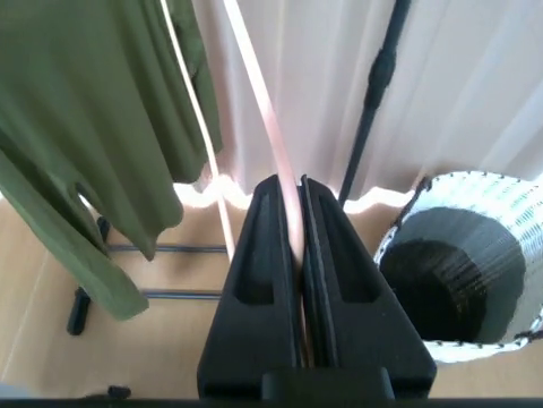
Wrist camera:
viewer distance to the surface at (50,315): 993 mm.
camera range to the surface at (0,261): 1041 mm.
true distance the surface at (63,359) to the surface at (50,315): 127 mm.
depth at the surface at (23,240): 1070 mm.
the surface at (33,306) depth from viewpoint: 999 mm.
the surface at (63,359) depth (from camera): 952 mm.
